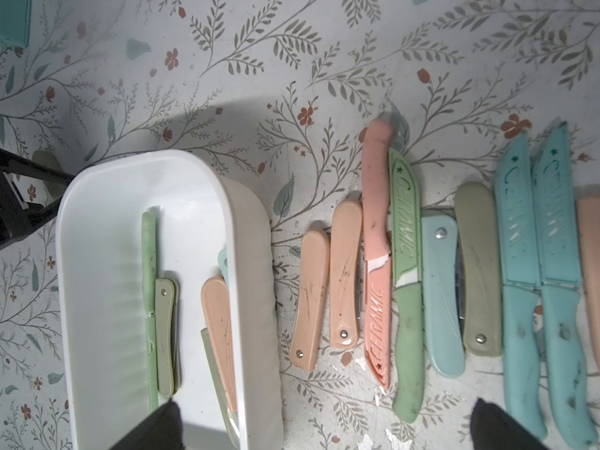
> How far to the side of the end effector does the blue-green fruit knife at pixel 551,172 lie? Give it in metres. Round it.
right: 0.12 m
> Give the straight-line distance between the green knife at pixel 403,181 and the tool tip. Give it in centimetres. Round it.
around 15 cm
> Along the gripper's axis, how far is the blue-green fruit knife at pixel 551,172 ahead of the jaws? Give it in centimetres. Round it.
around 11 cm
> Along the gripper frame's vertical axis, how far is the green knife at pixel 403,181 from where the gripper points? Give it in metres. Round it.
up: 0.04 m
